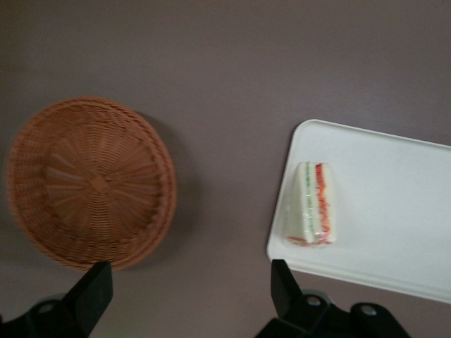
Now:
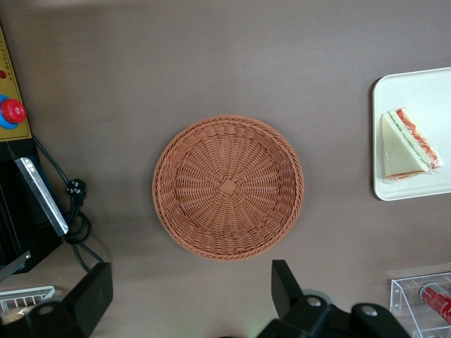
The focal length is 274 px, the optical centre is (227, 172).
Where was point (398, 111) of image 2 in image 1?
[318, 165]
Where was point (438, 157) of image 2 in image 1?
[332, 230]
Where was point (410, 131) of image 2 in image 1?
[317, 190]
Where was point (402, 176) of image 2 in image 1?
[296, 241]
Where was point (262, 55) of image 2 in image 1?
[181, 52]
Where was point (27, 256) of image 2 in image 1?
out of view
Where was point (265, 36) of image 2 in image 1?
[190, 33]
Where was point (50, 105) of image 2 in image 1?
out of view
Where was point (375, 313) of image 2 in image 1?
on the gripper
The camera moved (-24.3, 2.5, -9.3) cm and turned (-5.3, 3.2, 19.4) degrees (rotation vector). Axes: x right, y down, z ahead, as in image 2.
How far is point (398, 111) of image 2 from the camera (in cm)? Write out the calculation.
In image 1: (318, 165)
Lens distortion: small
With the camera's turn undone = (318, 165) rotated by (5.3, -3.2, -19.4) degrees = (291, 113)
Disparity in x = 291 - 398 = -107 px
Pixels from centre = 291 - 227 = 64 px
Depth = (focal length * move right - pixels from centre * move ahead) / disparity = (274 * (-24.3) - 64 * (-9.3)) / (-107) = (-6658.2 - (-595.2)) / (-107) = -6063 / (-107) = 56.7 cm
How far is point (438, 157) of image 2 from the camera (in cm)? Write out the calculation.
In image 1: (332, 230)
Lens distortion: small
With the camera's turn undone = (332, 230) rotated by (5.3, -3.2, -19.4) degrees = (323, 169)
Disparity in x = 323 - 438 = -115 px
Pixels from centre = 323 - 227 = 96 px
Depth = (focal length * move right - pixels from centre * move ahead) / disparity = (274 * (-24.3) - 96 * (-9.3)) / (-115) = (-6658.2 - (-892.8)) / (-115) = -5765.4 / (-115) = 50.1 cm
